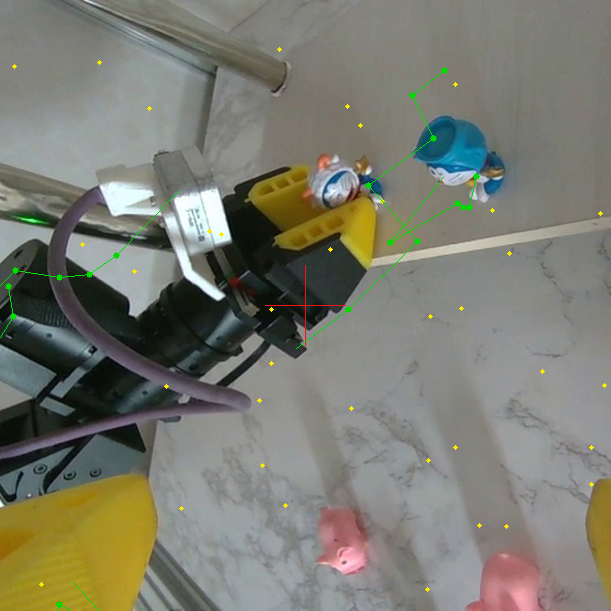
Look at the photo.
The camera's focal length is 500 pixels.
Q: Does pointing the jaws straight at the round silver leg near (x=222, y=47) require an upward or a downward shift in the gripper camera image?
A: Up.
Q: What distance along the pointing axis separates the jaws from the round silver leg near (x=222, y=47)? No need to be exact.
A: 15 inches.
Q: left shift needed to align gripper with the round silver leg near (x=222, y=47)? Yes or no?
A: Yes.
